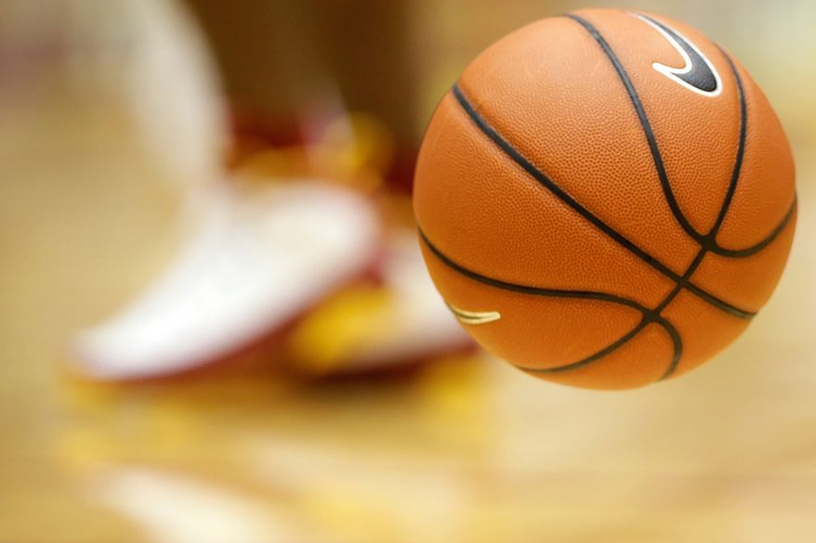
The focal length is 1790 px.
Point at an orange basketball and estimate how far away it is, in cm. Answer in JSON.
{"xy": [606, 199], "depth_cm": 104.2}
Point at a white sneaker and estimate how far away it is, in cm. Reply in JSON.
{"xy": [238, 278], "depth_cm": 158.0}
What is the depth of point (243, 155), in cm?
161.4
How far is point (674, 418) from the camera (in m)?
1.49
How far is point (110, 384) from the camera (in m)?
1.52
